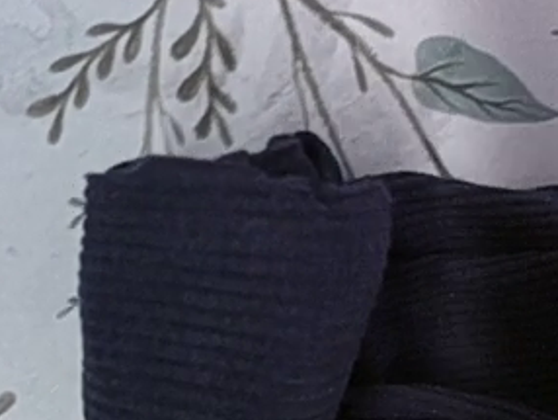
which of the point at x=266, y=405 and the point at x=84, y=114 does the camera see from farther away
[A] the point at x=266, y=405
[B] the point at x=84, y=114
B
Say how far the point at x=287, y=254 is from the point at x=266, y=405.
1.7 cm.
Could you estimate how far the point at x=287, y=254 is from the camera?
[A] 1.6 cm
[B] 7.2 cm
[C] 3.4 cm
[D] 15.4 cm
B
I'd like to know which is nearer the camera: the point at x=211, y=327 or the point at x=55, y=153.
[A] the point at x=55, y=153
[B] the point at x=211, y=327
B
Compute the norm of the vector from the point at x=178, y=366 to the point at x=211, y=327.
0.6 cm.
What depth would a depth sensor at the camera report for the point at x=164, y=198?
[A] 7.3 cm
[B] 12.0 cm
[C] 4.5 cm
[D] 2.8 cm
A
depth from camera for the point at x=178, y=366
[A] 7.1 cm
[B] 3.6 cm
A
